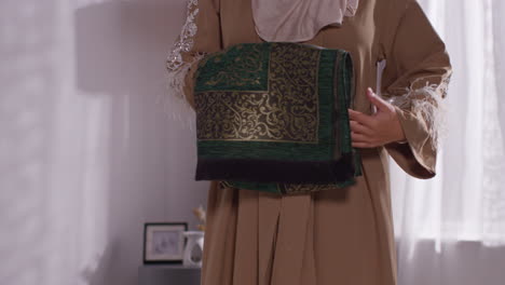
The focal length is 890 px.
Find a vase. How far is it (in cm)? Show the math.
Pixel: (193, 248)
Opposite edges: (191, 266), (195, 231)
Apparent span = sqrt((195 - 191)^2 + (266 - 231)^2) = 35 px
Real span ≈ 13.7 cm
Distance = focal length * real span / apparent span = 890 * 13.7 / 35 = 348.4 cm
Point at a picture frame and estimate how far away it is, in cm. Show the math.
Pixel: (164, 242)
Opposite edges: (144, 261), (187, 222)
Apparent span = sqrt((187 - 144)^2 + (261 - 222)^2) = 58 px
Real span ≈ 23.3 cm
Distance = focal length * real span / apparent span = 890 * 23.3 / 58 = 357.5 cm
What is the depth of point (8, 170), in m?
2.595
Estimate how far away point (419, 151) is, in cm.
173.4
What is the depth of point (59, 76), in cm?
298.1
